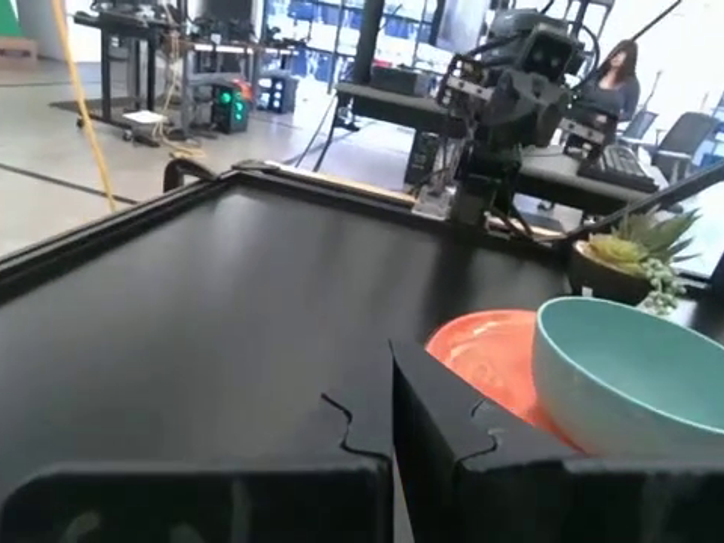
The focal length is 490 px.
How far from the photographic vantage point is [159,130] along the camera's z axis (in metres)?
4.016

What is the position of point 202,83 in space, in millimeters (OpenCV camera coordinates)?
(-1516, -1785, 4591)

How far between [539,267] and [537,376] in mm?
363

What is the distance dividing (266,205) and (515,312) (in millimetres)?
385

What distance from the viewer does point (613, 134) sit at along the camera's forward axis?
1.645 feet

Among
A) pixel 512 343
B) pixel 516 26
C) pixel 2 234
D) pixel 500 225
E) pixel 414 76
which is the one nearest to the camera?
pixel 512 343

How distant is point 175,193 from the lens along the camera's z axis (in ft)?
2.073

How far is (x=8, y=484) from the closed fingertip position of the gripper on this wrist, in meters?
0.242

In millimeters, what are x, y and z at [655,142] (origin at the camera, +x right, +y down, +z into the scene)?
(2655, -1169, 4488)

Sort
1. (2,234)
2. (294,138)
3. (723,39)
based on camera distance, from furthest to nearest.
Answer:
1. (294,138)
2. (723,39)
3. (2,234)

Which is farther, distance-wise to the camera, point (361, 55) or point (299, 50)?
point (299, 50)

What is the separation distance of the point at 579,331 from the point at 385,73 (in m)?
0.928

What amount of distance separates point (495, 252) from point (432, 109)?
0.531m

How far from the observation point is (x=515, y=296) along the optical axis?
1.850ft

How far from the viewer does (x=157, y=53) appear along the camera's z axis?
449.4 cm

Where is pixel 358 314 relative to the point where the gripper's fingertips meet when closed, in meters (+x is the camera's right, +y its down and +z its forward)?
(-0.011, 0.020, 0.351)

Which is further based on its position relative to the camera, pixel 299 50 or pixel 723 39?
pixel 299 50

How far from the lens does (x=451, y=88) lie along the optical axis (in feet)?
1.693

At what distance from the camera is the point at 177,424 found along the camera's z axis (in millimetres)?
295

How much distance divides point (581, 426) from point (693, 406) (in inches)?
4.35

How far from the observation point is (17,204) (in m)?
2.459

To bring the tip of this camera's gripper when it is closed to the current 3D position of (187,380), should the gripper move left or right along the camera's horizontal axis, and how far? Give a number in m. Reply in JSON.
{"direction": "left", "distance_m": 0.128}

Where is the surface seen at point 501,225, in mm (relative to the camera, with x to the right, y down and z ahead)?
(209, -69, 743)

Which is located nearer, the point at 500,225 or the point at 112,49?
the point at 500,225

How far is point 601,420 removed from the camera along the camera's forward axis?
284 millimetres

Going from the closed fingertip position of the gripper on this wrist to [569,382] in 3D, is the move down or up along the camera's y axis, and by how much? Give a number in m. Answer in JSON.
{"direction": "down", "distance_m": 0.046}

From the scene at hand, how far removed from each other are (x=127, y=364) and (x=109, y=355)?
0.056 ft
